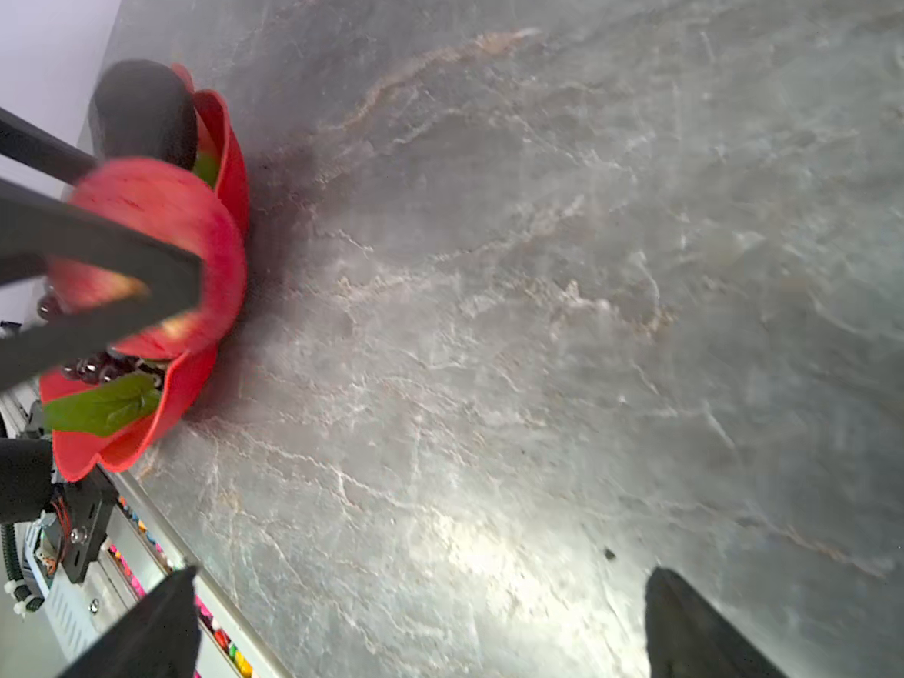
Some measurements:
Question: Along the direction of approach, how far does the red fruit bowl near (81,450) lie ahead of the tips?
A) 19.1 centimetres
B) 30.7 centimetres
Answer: A) 19.1 centimetres

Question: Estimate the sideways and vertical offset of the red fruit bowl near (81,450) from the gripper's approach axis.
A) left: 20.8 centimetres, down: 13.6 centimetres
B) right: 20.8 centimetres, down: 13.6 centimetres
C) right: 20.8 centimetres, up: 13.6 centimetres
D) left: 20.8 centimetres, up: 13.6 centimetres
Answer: A) left: 20.8 centimetres, down: 13.6 centimetres

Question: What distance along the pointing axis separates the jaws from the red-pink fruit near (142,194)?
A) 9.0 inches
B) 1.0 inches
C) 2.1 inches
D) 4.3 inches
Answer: D) 4.3 inches

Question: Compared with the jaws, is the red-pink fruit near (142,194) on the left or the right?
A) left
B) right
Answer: A) left

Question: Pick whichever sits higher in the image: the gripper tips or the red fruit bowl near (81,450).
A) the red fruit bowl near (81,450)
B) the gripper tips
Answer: A) the red fruit bowl near (81,450)

